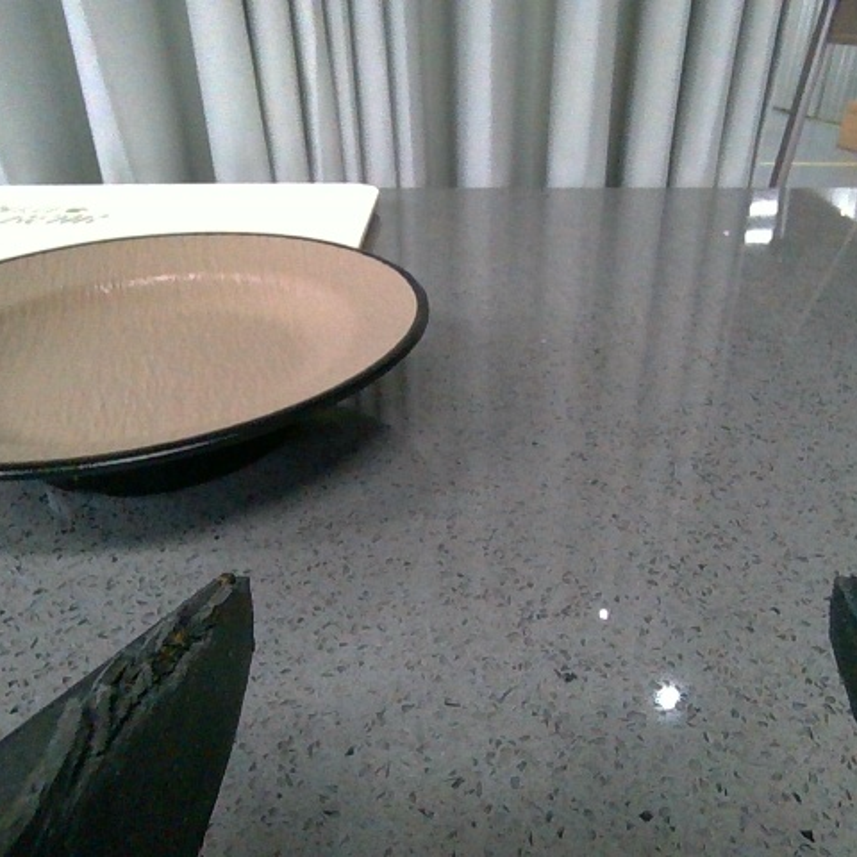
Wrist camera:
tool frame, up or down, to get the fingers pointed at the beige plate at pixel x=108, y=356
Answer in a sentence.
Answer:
To aim directly at the beige plate at pixel x=108, y=356, the end effector must shift, in its own frame, down.
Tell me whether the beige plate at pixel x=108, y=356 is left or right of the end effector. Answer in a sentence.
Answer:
Aligning the TCP with the beige plate at pixel x=108, y=356 requires a shift to the left.
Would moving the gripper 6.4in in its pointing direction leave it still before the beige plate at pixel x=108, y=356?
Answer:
yes
